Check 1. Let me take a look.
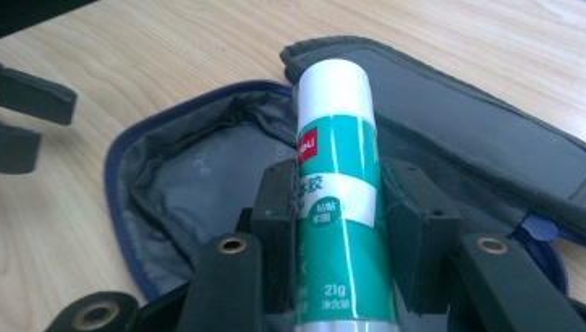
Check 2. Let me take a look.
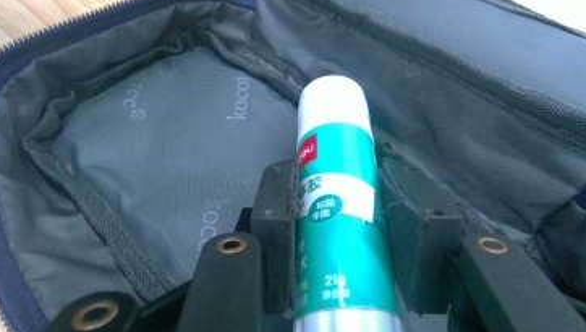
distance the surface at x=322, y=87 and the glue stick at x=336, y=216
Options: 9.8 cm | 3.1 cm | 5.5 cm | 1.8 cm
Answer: 5.5 cm
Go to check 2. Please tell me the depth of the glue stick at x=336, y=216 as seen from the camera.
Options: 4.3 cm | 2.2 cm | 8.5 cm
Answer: 8.5 cm
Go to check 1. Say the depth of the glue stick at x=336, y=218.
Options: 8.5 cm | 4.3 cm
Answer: 8.5 cm
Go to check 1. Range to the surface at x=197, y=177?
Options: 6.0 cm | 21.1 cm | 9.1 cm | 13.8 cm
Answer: 21.1 cm
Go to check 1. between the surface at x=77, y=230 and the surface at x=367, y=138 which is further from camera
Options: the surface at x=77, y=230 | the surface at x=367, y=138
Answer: the surface at x=77, y=230
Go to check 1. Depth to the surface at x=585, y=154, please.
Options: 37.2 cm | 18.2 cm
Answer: 18.2 cm
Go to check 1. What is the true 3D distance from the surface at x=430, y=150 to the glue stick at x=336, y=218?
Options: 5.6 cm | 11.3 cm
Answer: 11.3 cm
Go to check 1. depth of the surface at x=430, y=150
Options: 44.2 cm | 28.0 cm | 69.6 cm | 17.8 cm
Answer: 17.8 cm
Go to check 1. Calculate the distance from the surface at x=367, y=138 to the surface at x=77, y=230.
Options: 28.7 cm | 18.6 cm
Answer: 18.6 cm
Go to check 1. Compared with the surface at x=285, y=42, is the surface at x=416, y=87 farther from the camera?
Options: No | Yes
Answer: No
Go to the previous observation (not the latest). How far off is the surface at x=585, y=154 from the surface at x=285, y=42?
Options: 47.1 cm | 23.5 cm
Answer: 23.5 cm
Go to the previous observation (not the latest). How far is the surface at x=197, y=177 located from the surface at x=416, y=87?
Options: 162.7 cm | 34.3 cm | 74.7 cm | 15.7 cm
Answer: 15.7 cm
